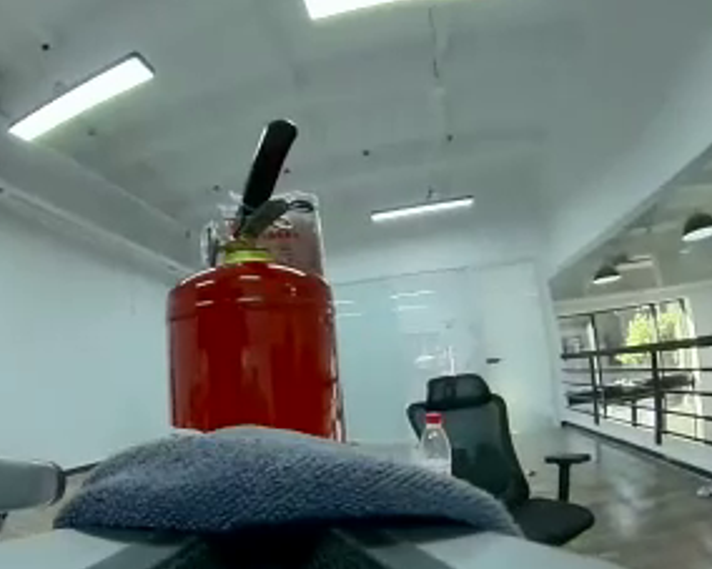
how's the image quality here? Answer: it's brightly lit but a bit soft and low-res, with some wide-angle distortion.
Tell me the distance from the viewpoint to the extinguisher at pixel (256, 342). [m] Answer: 0.22
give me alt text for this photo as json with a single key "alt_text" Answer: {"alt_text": "a red fire extinguisher behind a blue-grey cloth, with an office chair and a plastic bottle in a bright white room"}
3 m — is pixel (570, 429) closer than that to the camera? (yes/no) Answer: no
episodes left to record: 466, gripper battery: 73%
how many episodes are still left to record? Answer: there are 466 episodes left to record.
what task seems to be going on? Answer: unclear, maybe handling items on a table
